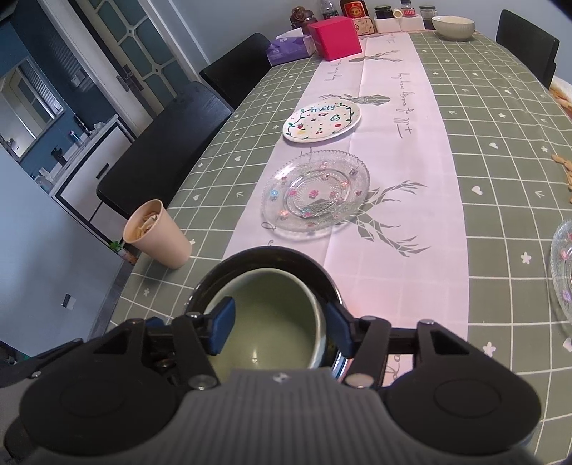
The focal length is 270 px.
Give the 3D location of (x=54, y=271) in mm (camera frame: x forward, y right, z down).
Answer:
(1180, -1381, 188)

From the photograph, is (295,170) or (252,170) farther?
(252,170)

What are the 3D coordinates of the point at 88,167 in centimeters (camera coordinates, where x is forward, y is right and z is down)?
(139.8, -129.5, -48.5)

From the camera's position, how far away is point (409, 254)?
0.25m

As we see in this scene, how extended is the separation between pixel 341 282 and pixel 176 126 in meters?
0.53

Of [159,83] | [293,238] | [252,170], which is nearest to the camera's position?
[293,238]

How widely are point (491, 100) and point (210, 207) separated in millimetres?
554

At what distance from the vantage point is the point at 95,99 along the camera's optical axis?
142.7 cm

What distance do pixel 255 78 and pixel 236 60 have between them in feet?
0.31

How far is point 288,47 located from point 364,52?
25.7 centimetres

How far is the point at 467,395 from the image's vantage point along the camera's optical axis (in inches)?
1.68

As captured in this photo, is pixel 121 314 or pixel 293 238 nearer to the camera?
pixel 293 238

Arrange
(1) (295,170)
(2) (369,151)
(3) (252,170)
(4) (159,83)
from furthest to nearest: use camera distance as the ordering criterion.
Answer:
(4) (159,83), (3) (252,170), (1) (295,170), (2) (369,151)

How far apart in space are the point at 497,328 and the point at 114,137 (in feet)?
6.96

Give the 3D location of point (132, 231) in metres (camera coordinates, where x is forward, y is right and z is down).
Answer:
(0.342, -0.214, -0.013)

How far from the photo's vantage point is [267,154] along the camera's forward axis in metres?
0.46

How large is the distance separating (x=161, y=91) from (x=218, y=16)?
855mm

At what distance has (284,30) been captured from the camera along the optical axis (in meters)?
0.88

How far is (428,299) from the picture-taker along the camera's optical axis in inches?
8.68

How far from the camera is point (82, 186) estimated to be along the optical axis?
4.505 ft

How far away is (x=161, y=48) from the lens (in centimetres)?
118.6

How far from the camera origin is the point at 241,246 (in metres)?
0.35

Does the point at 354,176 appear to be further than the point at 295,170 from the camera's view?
No
